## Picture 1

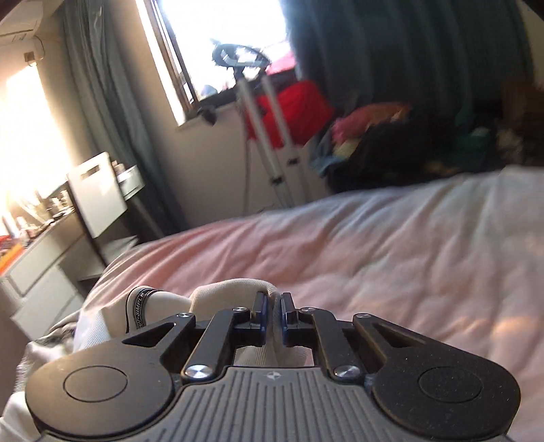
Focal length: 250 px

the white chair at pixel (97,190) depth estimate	1.037 metres.
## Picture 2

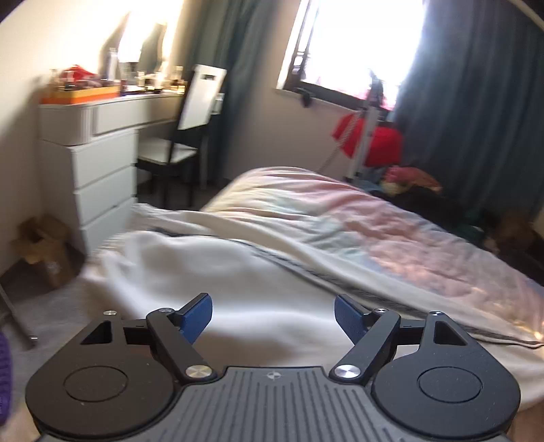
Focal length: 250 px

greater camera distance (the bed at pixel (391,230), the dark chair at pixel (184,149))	The dark chair.
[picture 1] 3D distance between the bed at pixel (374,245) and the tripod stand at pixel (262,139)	0.708 metres.
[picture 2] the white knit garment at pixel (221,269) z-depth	0.311 metres.
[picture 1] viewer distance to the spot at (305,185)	1.164 metres.
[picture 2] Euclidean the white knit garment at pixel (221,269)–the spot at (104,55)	1.405 metres.
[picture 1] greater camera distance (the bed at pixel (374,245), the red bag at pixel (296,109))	The red bag.
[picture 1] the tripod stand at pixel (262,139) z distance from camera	0.872 metres.
